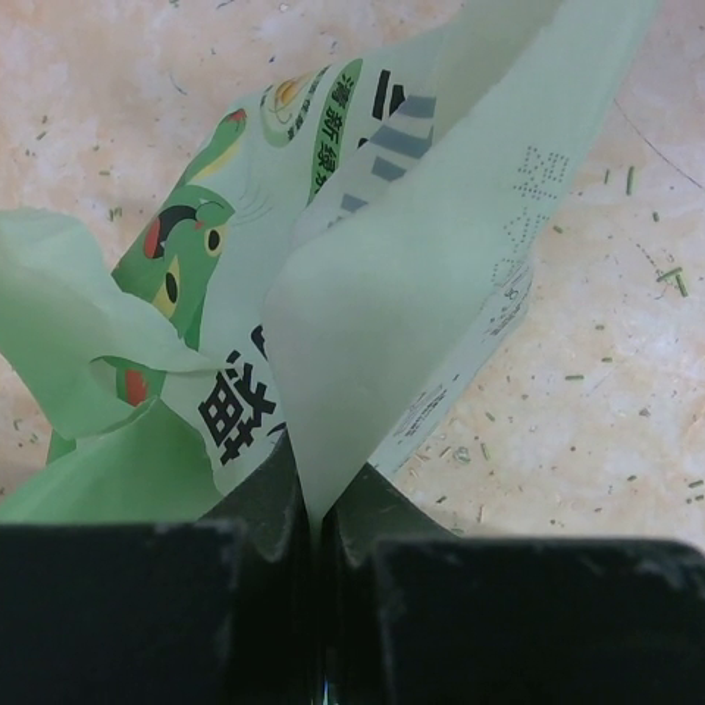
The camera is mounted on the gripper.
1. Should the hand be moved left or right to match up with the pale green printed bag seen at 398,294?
right
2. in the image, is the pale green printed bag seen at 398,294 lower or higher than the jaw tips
higher
